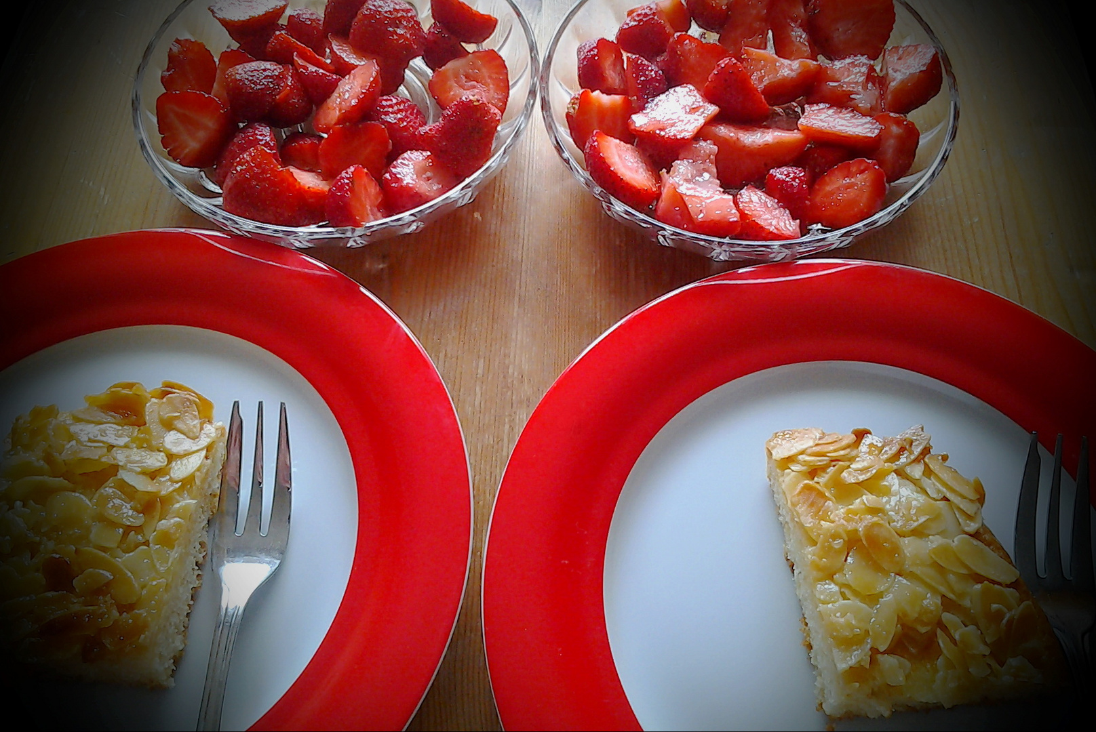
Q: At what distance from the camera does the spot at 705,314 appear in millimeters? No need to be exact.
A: 320
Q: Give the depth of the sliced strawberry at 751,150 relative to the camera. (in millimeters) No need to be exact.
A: 336
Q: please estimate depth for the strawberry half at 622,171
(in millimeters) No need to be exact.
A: 328
